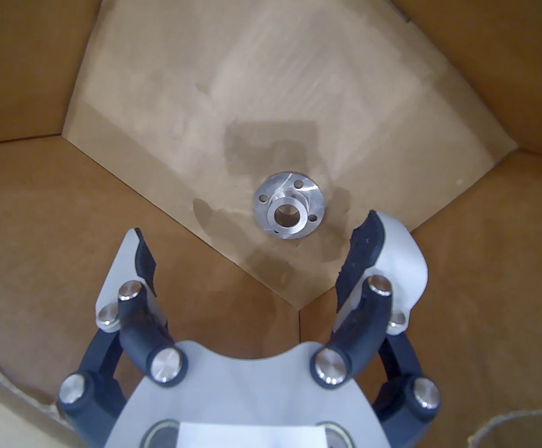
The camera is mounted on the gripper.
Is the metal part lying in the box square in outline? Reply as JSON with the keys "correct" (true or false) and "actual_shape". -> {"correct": false, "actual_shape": "round"}
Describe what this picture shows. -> A two-fingered gripper reaches into a cardboard box with a round, silvery metal part with holes lying on the bottom.
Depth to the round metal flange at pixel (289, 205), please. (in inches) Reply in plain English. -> 6.9 inches, roughly.
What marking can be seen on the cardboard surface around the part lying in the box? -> The cardboard has darker, shadow-like patches on it.
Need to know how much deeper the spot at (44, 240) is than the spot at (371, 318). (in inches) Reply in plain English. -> The spot at (44, 240) is farther by 1.7 inches.
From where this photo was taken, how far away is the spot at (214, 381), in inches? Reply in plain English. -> It's 2.2 inches away.
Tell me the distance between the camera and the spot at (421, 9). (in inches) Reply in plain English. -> It's 4.0 inches away.
